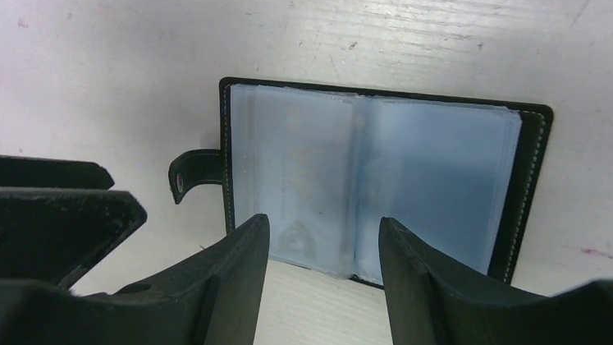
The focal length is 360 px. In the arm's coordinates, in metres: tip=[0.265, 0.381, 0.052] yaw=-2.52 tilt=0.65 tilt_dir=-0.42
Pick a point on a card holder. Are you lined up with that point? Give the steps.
Card holder: pixel (338, 158)
Spot straight below the gripper: (346, 196)
Offset right in the picture ≈ -0.005 m
Offset up in the picture ≈ 0.019 m
Picture right, in the arm's axes = (cos(yaw), sin(yaw)) = (cos(-2.52), sin(-2.52)) = (-0.813, -0.582)
Picture up, in the arm's axes = (-sin(yaw), cos(yaw)) = (0.582, -0.813)
Move = offset right × picture right + offset up × picture up = -0.005 × (-0.813, -0.582) + 0.019 × (0.582, -0.813) = (0.015, -0.013) m
Goal = tip + move = (0.265, 0.381) + (0.015, -0.013) = (0.280, 0.368) m
Length of the move = √(0.015² + (-0.013)²) = 0.01985 m
Lined up (within 0.02 m)? 0.01985 < 0.02, so yes
